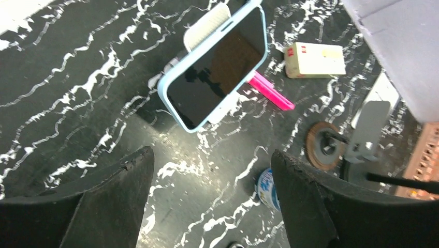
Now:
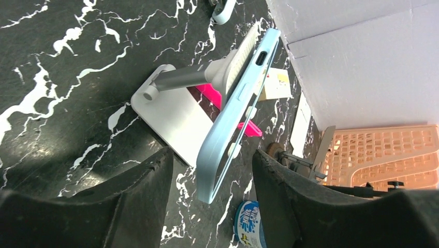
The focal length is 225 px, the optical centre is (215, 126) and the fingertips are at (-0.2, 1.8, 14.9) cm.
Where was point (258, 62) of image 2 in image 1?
[223, 29]
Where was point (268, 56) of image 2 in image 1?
[234, 25]
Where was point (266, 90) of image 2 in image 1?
[300, 65]
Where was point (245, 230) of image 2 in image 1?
[263, 189]
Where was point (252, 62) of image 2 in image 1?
[217, 30]
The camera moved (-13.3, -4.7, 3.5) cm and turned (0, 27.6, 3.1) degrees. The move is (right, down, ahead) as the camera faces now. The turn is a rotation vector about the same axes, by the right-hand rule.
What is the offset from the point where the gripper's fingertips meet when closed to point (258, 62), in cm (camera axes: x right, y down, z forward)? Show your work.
In image 1: (223, 29)
Lens distortion: small
Without the rotation = (223, 29) rotated by (0, -27.6, -3.1) degrees = (101, 21)
Shift in x = 101 - 258 = -157 px
Pixels from centre = 101 - 215 = -114 px
Depth = (focal length · move right - pixels from centre · move ahead) / shift = (225 · (-13.3) - (-114) · 3.5) / (-157) = (-2992.5 - (-399)) / (-157) = -2593.5 / (-157) = 16.5 cm
Right of the camera = (x - centre x) · depth / focal length = (258 - 215) · 16.5 / 225 = 3.2 cm
Down from the camera = (y - centre y) · depth / focal length = (62 - 126) · 16.5 / 225 = -4.7 cm
From the fingertips = (right, down, depth) - fingertips = (3.2, -4.7, 16.5) - (-0.2, 1.8, 14.9) = (3.4, -6.5, 1.6) cm
Between the fingers? no
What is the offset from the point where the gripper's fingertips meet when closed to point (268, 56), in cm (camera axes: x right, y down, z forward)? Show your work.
In image 1: (234, 25)
Lens distortion: small
Without the rotation = (234, 25) rotated by (0, -27.6, -3.1) degrees = (114, 18)
Shift in x = 114 - 268 = -154 px
Pixels from centre = 114 - 215 = -101 px
Depth = (focal length · move right - pixels from centre · move ahead) / shift = (225 · (-13.3) - (-101) · 3.5) / (-154) = (-2992.5 - (-353.5)) / (-154) = -2639 / (-154) = 17.1 cm
Right of the camera = (x - centre x) · depth / focal length = (268 - 215) · 17.1 / 225 = 4.0 cm
Down from the camera = (y - centre y) · depth / focal length = (56 - 126) · 17.1 / 225 = -5.3 cm
From the fingertips = (right, down, depth) - fingertips = (4.0, -5.3, 17.1) - (-0.2, 1.8, 14.9) = (4.2, -7.1, 2.2) cm
Between the fingers? no
